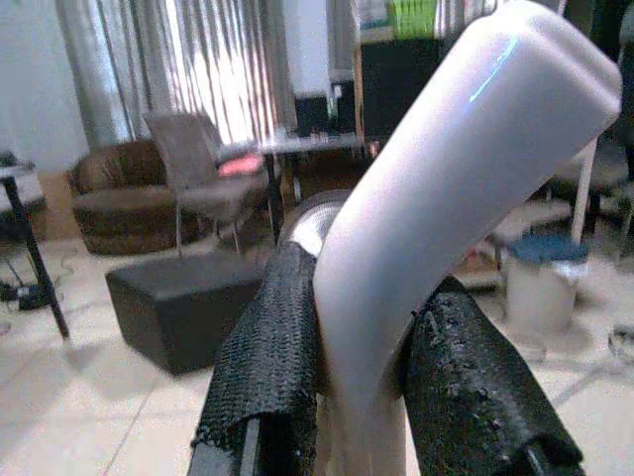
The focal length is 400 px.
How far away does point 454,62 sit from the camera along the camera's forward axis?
0.067 meters

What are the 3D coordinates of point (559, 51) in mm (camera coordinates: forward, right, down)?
(61, 37, -28)

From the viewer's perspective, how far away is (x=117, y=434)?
1025mm

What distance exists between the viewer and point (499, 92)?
62mm

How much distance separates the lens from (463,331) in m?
0.063

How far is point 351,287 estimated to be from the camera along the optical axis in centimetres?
7.0

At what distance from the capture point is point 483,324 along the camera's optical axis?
2.59 inches

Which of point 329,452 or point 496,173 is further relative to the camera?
point 329,452

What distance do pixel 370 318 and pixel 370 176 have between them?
0.083 feet

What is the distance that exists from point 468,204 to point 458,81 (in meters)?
0.020

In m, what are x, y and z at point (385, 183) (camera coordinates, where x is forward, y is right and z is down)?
(0.068, 0.012, -0.009)

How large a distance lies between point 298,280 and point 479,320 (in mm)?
32

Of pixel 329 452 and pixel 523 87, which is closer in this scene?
pixel 523 87

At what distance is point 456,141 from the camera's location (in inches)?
2.49

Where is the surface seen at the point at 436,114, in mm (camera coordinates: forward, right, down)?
(66, 19, -20)

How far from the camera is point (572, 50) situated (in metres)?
0.062

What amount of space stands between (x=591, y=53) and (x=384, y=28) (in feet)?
4.163

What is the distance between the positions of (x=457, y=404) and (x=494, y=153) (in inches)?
1.50

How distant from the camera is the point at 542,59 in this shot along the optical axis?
61 mm

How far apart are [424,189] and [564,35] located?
3.2 centimetres
